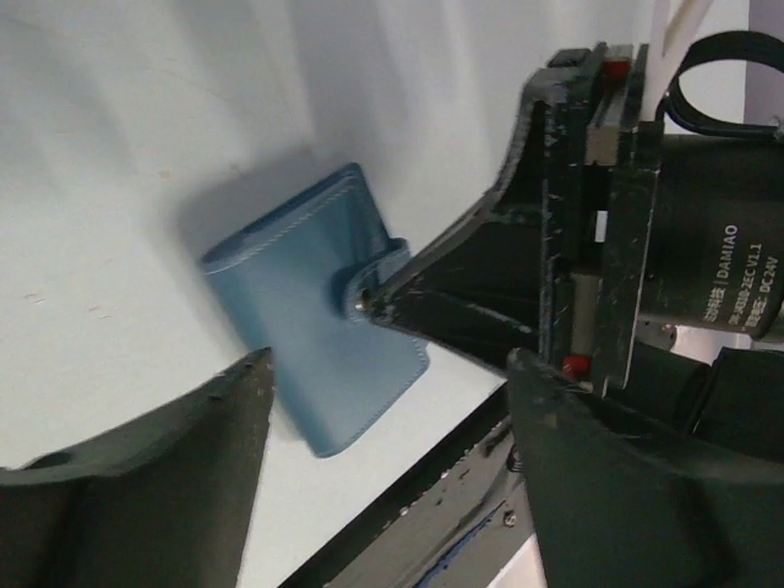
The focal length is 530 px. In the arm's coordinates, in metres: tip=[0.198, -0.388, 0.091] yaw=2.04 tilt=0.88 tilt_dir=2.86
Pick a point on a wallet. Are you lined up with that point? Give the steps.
Wallet: at (292, 272)
Going straight down, the gripper lands at: (276, 309)
Offset right in the picture: about 0.008 m
Offset up in the picture: about 0.013 m
Picture right, in the arm's axes = (cos(yaw), sin(yaw)) = (cos(2.04), sin(2.04)) = (-0.452, 0.892)
Picture up, in the arm's axes = (-sin(yaw), cos(yaw)) = (-0.892, -0.452)
Move = offset right * picture right + offset up * picture up = 0.008 * (-0.452, 0.892) + 0.013 * (-0.892, -0.452) = (-0.015, 0.001) m
Target = tip + move = (0.198, -0.388) + (-0.015, 0.001) = (0.183, -0.387) m
Distance to move = sqrt((-0.015)^2 + 0.001^2) = 0.015 m
Lined up (within 0.02 m)? 0.015 < 0.02, so yes
